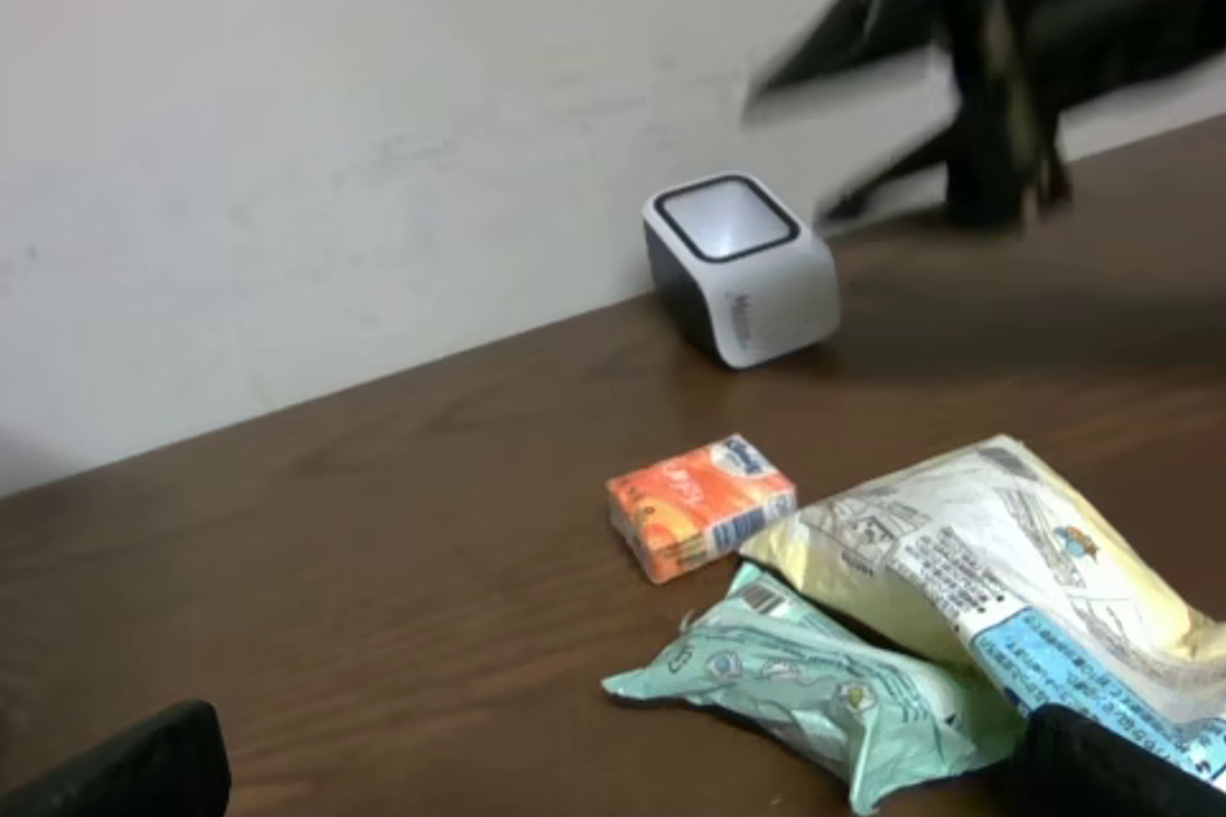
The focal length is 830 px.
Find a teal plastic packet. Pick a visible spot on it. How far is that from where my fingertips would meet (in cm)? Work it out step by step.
Where the fingertips would meet: pixel (601, 749), depth ≈ 9.5 cm
Teal plastic packet: pixel (901, 721), depth ≈ 24.2 cm
Forward = object depth − fingertip depth = 24.2 − 9.5 = 14.7 cm
Right of the fingertips ≈ 8.7 cm
Down from the fingertips ≈ 4.4 cm
Distance = √(forward² + right² + down²) = √(14.7² + 8.7² + 4.4²) = 17.6 cm
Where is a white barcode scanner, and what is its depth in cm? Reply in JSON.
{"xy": [743, 268], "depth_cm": 47.9}
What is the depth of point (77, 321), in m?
0.507
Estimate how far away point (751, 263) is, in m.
0.481
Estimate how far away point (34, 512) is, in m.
0.508
